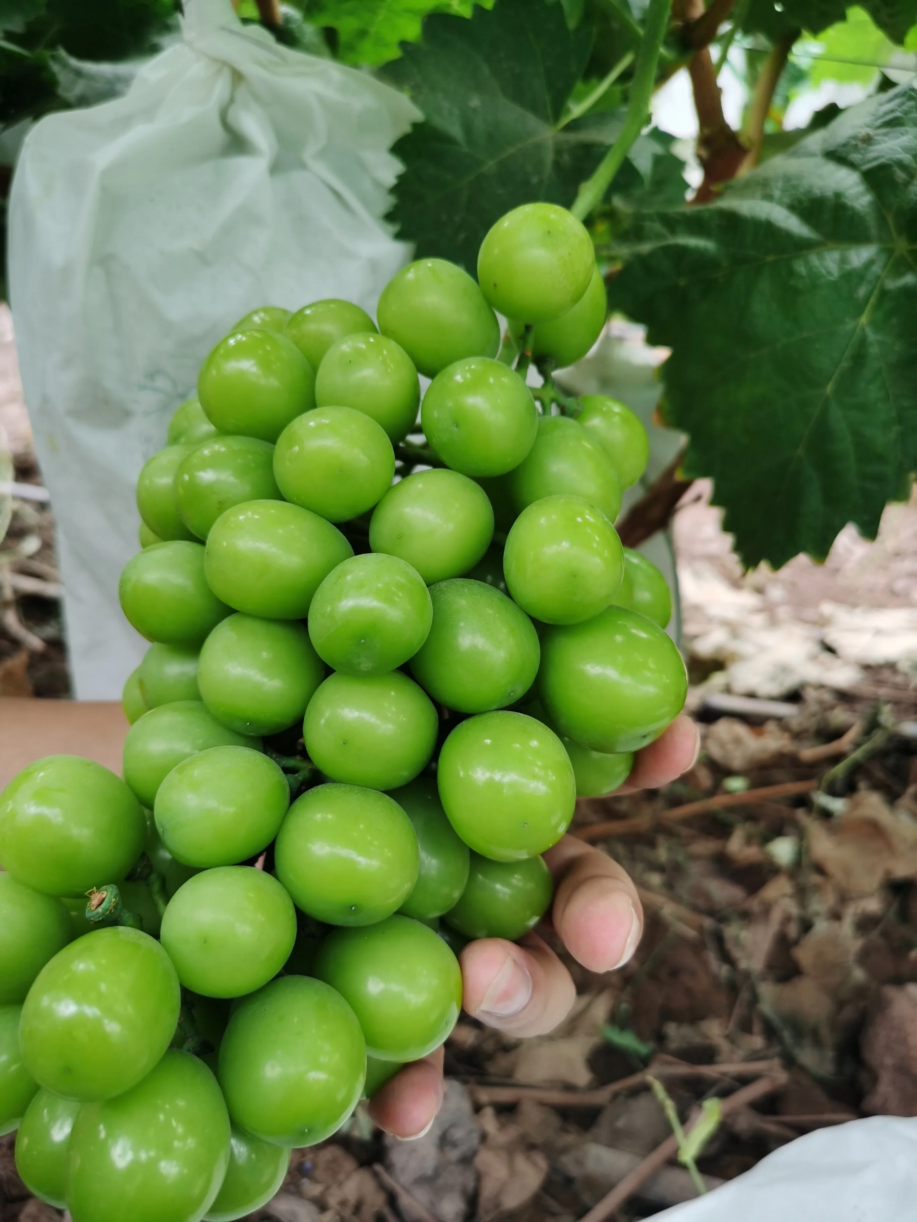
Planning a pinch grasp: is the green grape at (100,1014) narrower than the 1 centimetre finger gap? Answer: no
